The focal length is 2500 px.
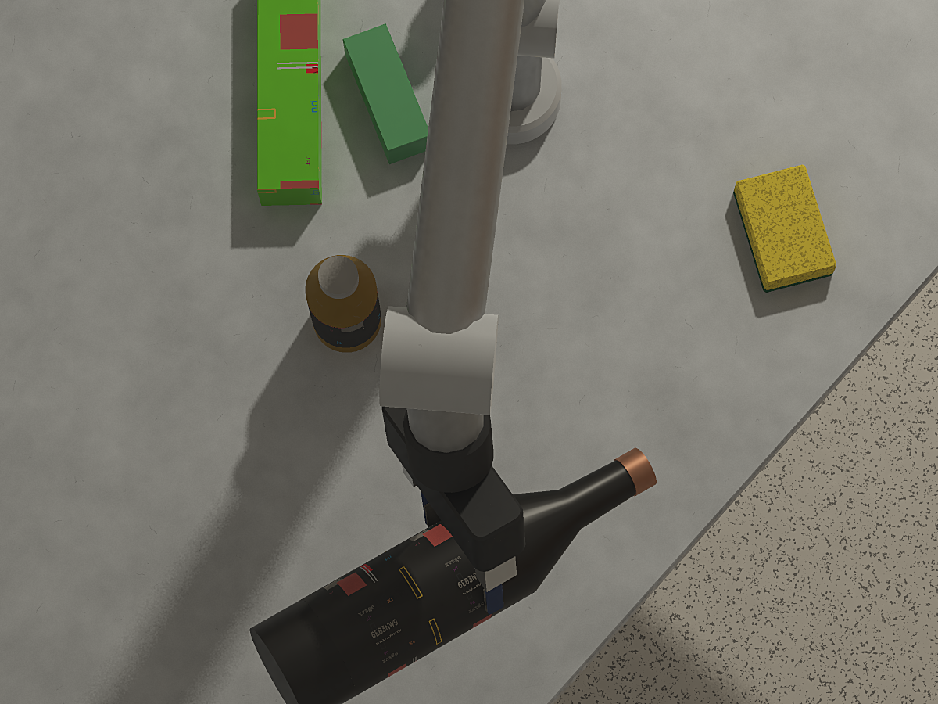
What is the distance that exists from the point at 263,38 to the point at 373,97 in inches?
3.95

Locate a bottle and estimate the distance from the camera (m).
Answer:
[343, 303], 1.883 m

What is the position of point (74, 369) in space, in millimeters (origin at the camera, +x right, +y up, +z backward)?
(-313, -14, -1979)

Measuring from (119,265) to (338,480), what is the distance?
250mm

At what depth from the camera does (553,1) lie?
1830mm

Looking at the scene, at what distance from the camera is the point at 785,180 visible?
6.527ft

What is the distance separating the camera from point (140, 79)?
204.2 centimetres

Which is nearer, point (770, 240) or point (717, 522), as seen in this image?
point (770, 240)

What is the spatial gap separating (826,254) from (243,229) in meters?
0.466

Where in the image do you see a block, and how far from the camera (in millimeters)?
(387, 93), 2002 millimeters

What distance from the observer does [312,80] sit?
1.997 metres

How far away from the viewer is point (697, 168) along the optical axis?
2.018 meters

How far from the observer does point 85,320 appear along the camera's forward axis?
6.526 ft

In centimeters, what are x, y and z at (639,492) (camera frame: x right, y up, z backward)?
(12.1, -9.9, -176.9)

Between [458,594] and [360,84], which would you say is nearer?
[458,594]

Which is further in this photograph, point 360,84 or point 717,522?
point 717,522

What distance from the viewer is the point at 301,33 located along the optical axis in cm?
200.8

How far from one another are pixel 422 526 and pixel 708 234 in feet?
1.081

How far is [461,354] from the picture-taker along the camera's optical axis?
4.859 feet
